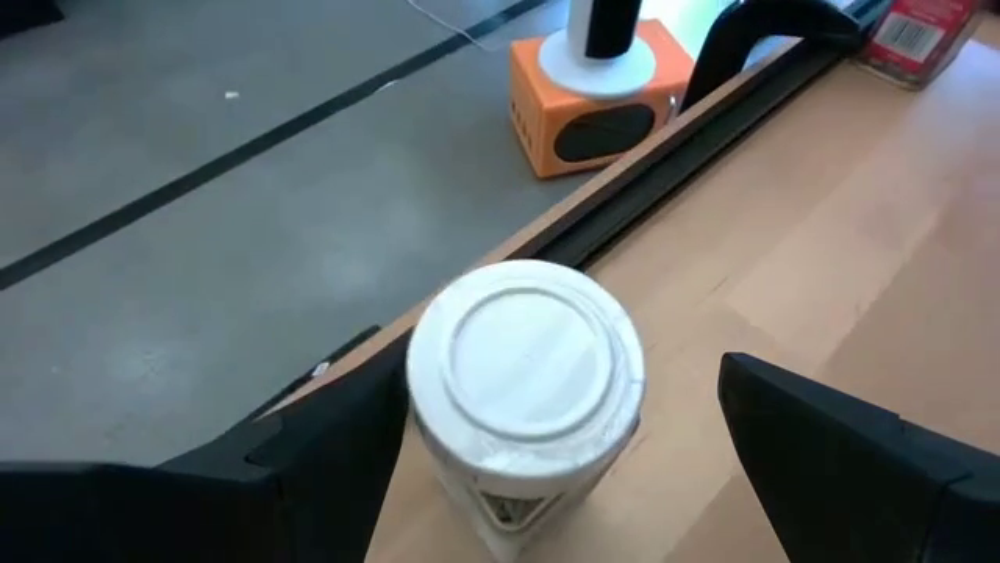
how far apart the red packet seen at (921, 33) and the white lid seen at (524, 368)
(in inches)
Approximately 14 in.
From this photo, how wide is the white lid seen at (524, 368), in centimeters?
Approximately 4 cm.
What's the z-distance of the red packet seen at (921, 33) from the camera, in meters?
Approximately 0.29 m.
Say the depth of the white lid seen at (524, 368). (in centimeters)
Approximately 9 cm.
